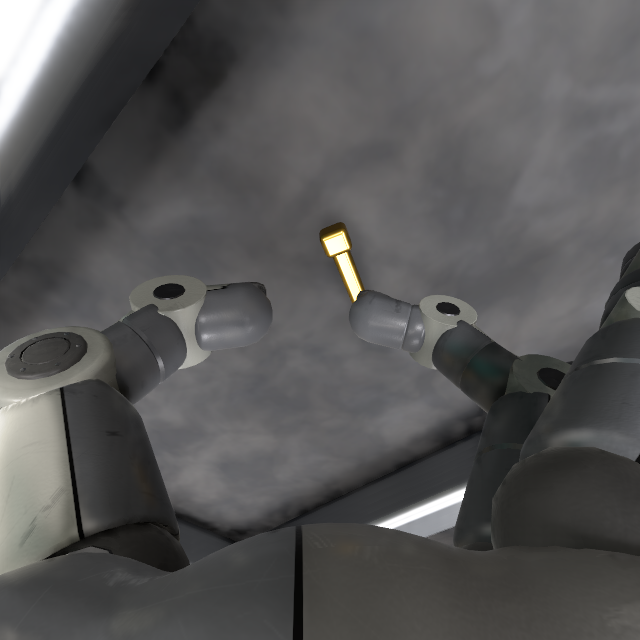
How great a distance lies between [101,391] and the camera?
3.41 inches

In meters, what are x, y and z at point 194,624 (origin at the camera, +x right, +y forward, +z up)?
(-0.010, 0.028, -0.024)

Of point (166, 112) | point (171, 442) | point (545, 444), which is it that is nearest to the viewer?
point (545, 444)

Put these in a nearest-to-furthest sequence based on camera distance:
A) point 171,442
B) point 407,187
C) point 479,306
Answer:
1. point 407,187
2. point 479,306
3. point 171,442

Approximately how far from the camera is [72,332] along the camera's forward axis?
0.324ft

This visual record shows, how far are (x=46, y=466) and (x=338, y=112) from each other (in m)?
0.165

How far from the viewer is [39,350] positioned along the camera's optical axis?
0.298 ft

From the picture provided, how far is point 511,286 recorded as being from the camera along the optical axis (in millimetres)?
216

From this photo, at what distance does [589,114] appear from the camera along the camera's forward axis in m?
0.163

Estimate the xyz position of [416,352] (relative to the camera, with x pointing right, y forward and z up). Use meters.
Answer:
(0.037, 0.136, -0.013)

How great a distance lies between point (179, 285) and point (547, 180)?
0.184 m

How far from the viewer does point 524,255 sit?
0.205 m

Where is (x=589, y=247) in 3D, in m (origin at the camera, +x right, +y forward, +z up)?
(0.155, 0.203, 0.042)

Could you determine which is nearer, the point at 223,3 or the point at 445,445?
the point at 223,3

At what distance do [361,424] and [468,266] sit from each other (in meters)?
0.153

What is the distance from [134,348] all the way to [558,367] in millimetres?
127

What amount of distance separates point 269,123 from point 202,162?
0.123ft

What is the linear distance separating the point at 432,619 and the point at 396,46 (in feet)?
0.602

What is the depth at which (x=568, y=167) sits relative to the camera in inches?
6.96

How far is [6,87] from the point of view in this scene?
0.095 metres

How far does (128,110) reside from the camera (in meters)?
0.158

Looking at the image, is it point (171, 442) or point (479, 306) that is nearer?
point (479, 306)

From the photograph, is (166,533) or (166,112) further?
(166,112)
